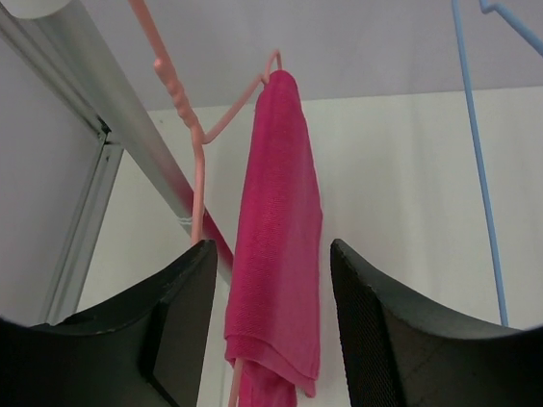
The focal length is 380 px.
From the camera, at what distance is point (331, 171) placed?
57.1cm

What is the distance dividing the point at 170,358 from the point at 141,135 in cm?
13.6

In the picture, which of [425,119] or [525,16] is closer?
[525,16]

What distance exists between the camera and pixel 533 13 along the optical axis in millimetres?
475

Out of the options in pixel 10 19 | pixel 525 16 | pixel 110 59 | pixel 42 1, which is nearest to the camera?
pixel 42 1

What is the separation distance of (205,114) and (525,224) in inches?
20.34

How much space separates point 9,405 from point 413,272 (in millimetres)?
494

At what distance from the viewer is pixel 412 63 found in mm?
559

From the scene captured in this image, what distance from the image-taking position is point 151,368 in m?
0.073

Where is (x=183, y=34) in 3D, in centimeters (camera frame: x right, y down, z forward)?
(-12.8, -24.7, 54.1)

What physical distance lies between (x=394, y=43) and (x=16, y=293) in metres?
0.657

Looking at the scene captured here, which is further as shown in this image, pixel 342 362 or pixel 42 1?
pixel 342 362

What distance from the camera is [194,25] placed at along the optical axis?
527 millimetres

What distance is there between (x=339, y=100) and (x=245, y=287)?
46.9 centimetres

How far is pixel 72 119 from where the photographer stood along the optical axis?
661 millimetres

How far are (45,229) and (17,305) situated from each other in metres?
0.121

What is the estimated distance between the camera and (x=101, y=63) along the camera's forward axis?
0.153 m

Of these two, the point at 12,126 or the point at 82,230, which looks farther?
the point at 82,230

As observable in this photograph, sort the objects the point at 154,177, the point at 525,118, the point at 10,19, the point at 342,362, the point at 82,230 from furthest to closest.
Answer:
the point at 82,230 → the point at 525,118 → the point at 10,19 → the point at 342,362 → the point at 154,177

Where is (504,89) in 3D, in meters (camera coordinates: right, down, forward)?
(0.364, -0.178, 0.585)

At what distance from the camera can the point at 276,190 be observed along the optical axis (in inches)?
10.94

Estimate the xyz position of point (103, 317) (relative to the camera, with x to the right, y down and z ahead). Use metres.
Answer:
(-0.033, 0.023, 0.074)

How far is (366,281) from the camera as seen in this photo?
99 millimetres
